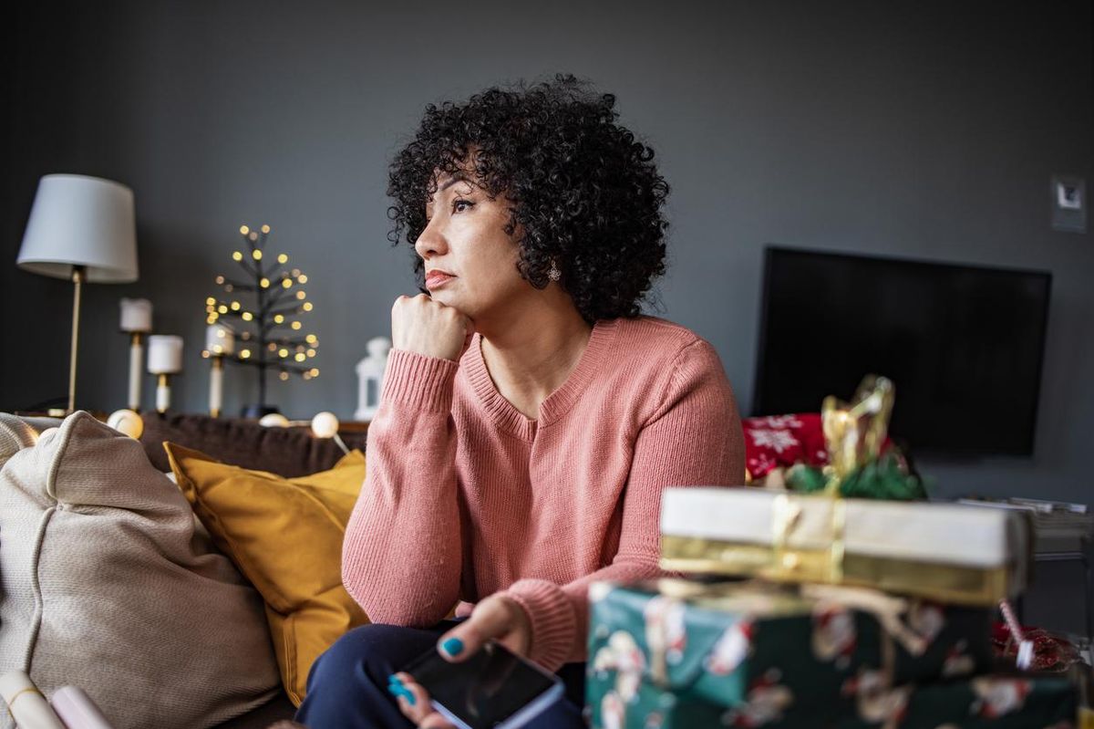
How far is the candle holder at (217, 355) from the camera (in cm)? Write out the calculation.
Edges: (224, 325), (211, 416)
Actual span ≈ 29.1 cm
Span in pixels = √((224 − 211)² + (416 − 325)²) = 92 px
Focal length ≈ 930 px
Depth = focal length × actual span / span in pixels = 930 × 29.1 / 92 = 294.2 cm
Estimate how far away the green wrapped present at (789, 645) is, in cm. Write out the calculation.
Edges: (588, 653), (990, 653)
Actual span ≈ 21.4 cm
Span in pixels = 990 − 588 = 402 px
Depth = focal length × actual span / span in pixels = 930 × 21.4 / 402 = 49.5 cm
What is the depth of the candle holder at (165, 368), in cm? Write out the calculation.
Edges: (166, 335), (162, 413)
Actual span ≈ 23.7 cm
Span in pixels = √((166 − 162)² + (413 − 335)²) = 78 px
Depth = focal length × actual span / span in pixels = 930 × 23.7 / 78 = 282.6 cm
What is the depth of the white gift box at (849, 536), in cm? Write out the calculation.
Edges: (660, 522), (1030, 560)
Actual span ≈ 20.5 cm
Span in pixels = √((1030 − 660)² + (560 − 522)²) = 372 px
Depth = focal length × actual span / span in pixels = 930 × 20.5 / 372 = 51.2 cm
